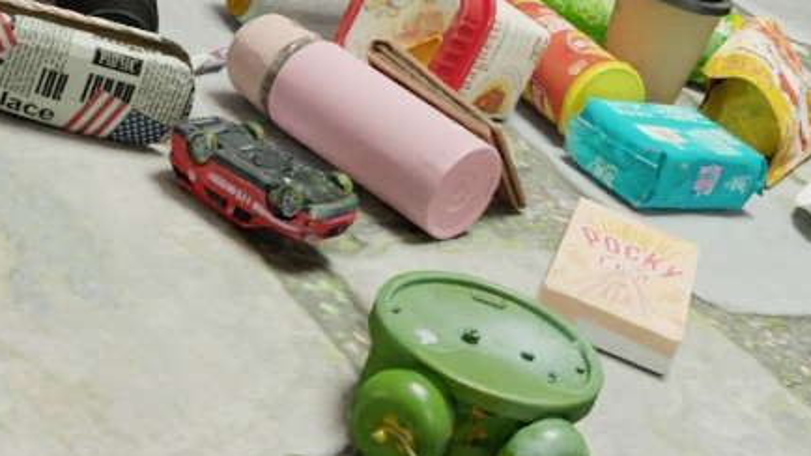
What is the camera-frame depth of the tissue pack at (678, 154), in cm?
124.7
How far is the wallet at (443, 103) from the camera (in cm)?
110.8
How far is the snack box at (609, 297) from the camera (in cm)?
103.7
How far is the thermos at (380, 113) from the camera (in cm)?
109.0
